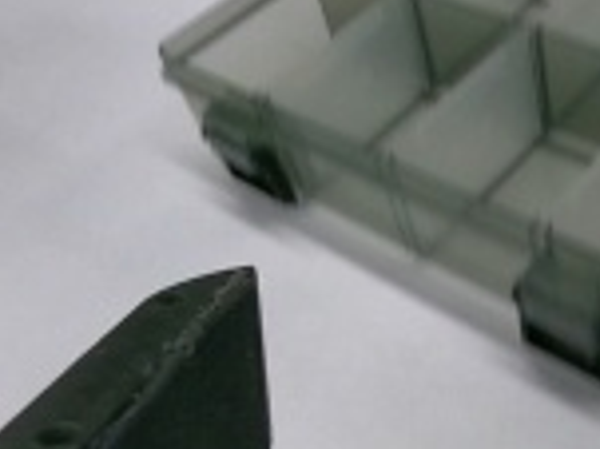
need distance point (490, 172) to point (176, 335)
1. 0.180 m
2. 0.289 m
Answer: 1
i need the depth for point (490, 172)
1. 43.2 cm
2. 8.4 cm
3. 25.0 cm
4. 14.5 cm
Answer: 3
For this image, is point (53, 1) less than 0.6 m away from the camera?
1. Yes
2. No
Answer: 1
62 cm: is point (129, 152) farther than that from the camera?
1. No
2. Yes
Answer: 1
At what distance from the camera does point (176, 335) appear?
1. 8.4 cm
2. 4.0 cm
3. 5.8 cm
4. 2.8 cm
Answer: 1
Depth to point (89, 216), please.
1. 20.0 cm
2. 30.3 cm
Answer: 2
